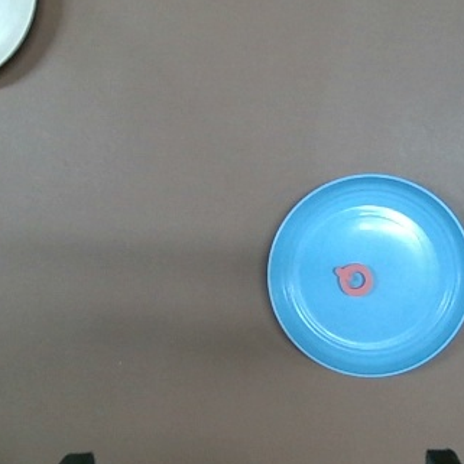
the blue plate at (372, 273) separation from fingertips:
40.3 centimeters.
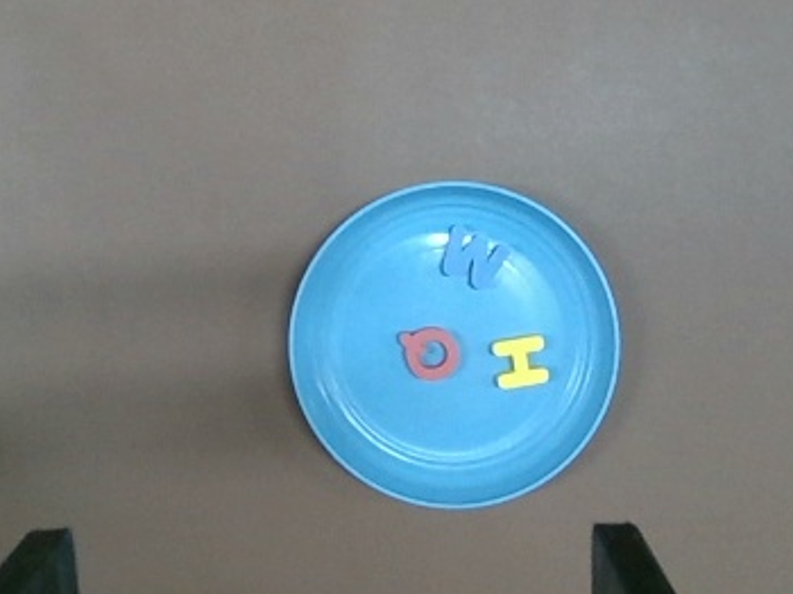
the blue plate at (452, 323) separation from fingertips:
38.1 centimeters.
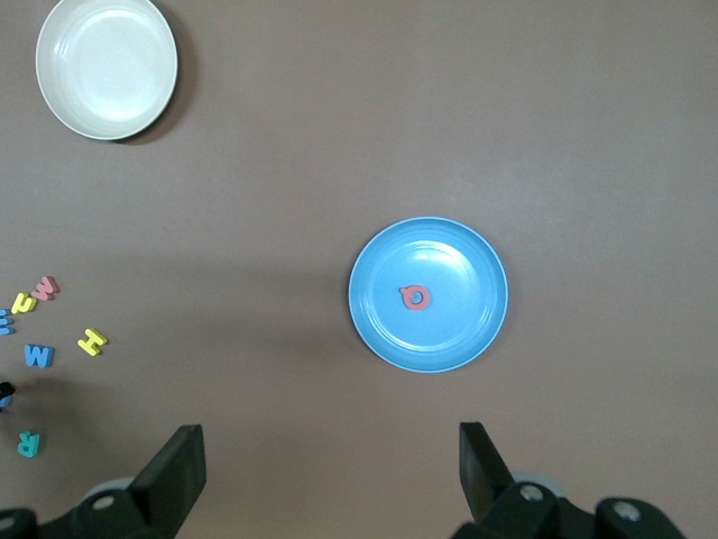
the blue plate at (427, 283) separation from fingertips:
41.0 centimeters.
